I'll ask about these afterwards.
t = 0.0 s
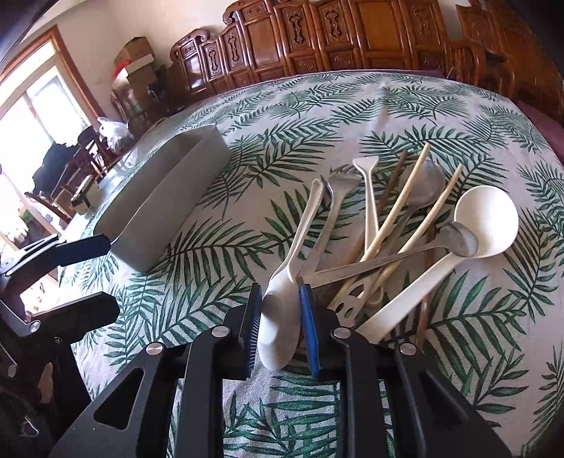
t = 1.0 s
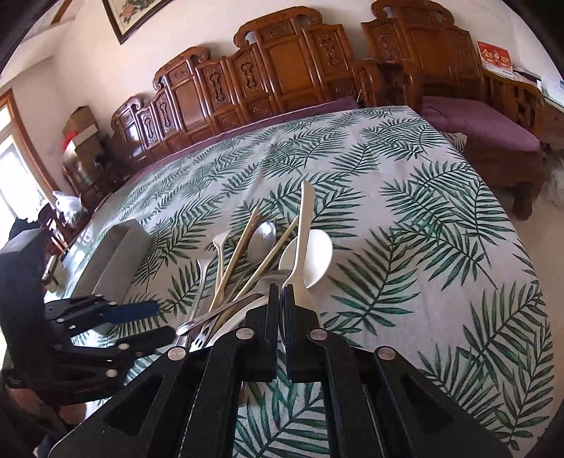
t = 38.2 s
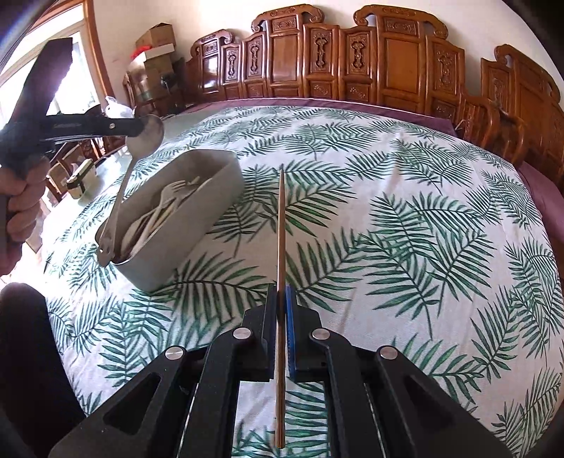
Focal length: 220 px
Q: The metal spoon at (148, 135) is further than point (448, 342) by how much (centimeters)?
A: 5 centimeters
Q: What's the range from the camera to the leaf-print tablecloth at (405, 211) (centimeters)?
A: 23 centimeters
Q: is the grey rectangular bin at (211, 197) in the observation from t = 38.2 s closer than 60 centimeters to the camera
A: yes
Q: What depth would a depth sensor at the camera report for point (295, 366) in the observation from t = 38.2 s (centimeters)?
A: 7 centimeters
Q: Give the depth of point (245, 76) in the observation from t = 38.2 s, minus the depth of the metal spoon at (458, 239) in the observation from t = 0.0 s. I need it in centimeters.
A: 110 centimeters
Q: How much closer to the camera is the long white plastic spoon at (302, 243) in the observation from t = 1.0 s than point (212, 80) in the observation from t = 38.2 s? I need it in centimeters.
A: 122 centimeters
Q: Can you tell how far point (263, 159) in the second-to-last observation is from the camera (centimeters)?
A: 41 centimeters
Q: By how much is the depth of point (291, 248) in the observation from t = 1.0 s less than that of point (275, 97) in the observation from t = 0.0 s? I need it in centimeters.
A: 21 centimeters
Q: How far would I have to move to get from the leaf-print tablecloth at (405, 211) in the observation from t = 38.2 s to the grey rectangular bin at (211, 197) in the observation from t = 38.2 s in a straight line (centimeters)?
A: 23 centimeters
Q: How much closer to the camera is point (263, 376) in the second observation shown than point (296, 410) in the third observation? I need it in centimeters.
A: 5 centimeters
